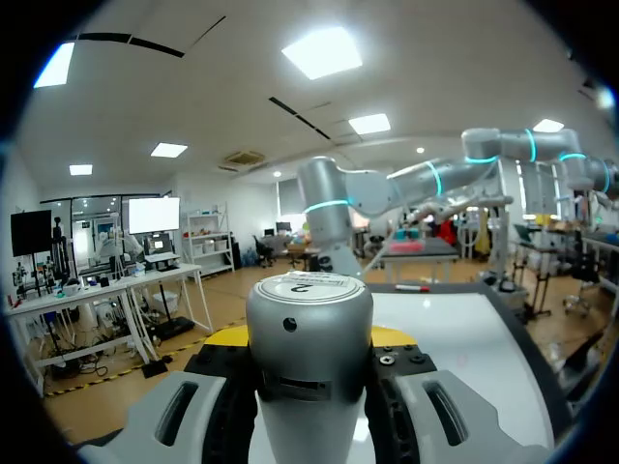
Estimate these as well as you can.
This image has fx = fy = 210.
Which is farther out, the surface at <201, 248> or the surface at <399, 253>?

the surface at <201, 248>

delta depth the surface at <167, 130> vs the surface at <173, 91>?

2.5 ft

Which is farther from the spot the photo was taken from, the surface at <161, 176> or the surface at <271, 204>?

the surface at <271, 204>

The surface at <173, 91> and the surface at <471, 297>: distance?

9.6 ft

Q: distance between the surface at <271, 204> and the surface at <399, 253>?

17.5 ft

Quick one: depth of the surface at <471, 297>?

1.8 ft

